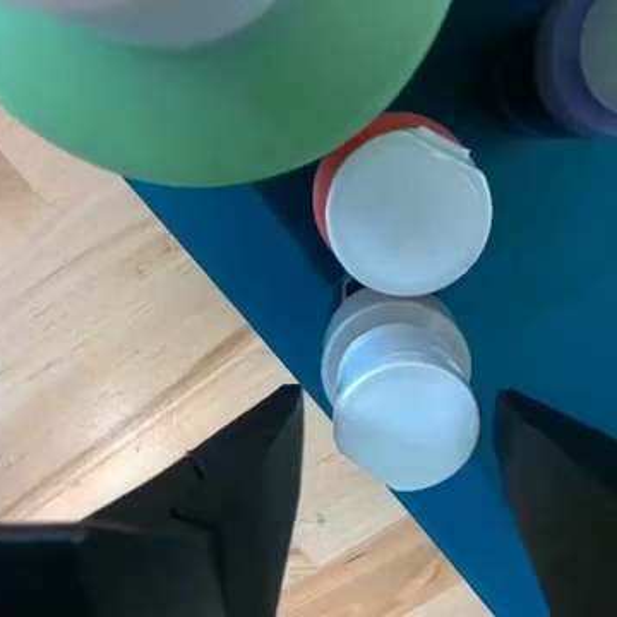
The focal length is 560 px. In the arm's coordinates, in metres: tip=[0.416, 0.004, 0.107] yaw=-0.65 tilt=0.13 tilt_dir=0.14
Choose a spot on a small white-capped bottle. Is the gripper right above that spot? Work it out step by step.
Small white-capped bottle: at (398, 393)
Going straight down, the gripper lands at: (400, 409)
Error right in the image: about -0.002 m
Error up in the image: about 0.007 m
Image right, in the arm's axes = (cos(yaw), sin(yaw)) = (cos(-0.65), sin(-0.65)) = (0.796, -0.605)
Image up, in the arm's axes = (-sin(yaw), cos(yaw)) = (0.605, 0.796)
Move = error right * image right + error up * image up = -0.002 * (0.796, -0.605) + 0.007 * (0.605, 0.796) = (0.003, 0.007) m
Target = tip + move = (0.416, 0.004) + (0.003, 0.007) = (0.419, 0.011) m
Distance to move = sqrt(0.003^2 + 0.007^2) = 0.008 m
Lined up (within 0.02 m)? 0.008 < 0.02, so yes
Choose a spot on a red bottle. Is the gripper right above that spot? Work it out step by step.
Red bottle: at (405, 203)
Going straight down, the gripper lands at: (400, 409)
Error right in the image: about -0.002 m
Error up in the image: about 0.040 m
Image right, in the arm's axes = (cos(yaw), sin(yaw)) = (cos(-0.65), sin(-0.65)) = (0.796, -0.605)
Image up, in the arm's axes = (-sin(yaw), cos(yaw)) = (0.605, 0.796)
Move = error right * image right + error up * image up = -0.002 * (0.796, -0.605) + 0.040 * (0.605, 0.796) = (0.023, 0.033) m
Target = tip + move = (0.416, 0.004) + (0.023, 0.033) = (0.439, 0.037) m
Distance to move = sqrt(0.023^2 + 0.033^2) = 0.040 m
Lined up (within 0.02 m)? 0.040 >= 0.02, so no
